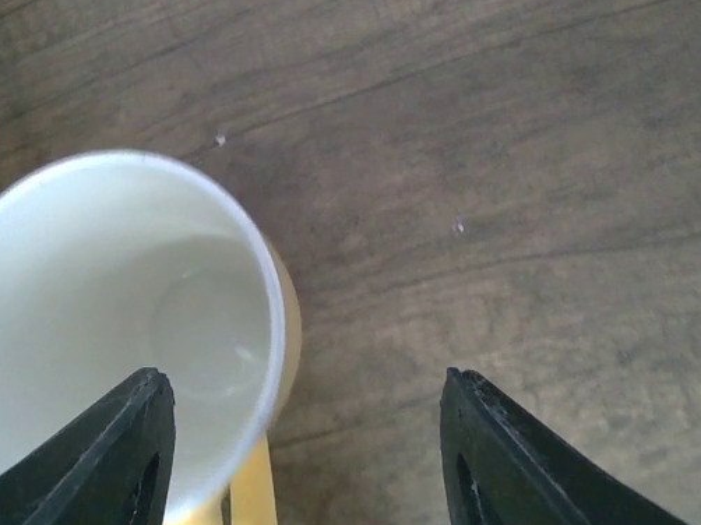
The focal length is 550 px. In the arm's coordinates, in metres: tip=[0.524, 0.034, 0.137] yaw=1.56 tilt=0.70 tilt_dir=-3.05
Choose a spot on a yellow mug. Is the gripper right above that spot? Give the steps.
Yellow mug: pixel (30, 293)
Going straight down, the gripper lands at: (333, 375)
Gap right in the picture ≈ -0.075 m
Gap up in the picture ≈ 0.022 m
Picture right, in the arm's axes = (cos(yaw), sin(yaw)) = (cos(1.56), sin(1.56)) = (0.011, 1.000)
Picture up, in the arm's axes = (-sin(yaw), cos(yaw)) = (-1.000, 0.011)
Move = gap right · picture right + gap up · picture up = -0.075 · (0.011, 1.000) + 0.022 · (-1.000, 0.011) = (-0.023, -0.075) m
Goal = tip + move = (0.524, 0.034) + (-0.023, -0.075) = (0.501, -0.041) m
Length of the move = √((-0.023)² + (-0.075)²) = 0.078 m
Lined up (within 0.02 m)? 0.078 ≥ 0.02, so no
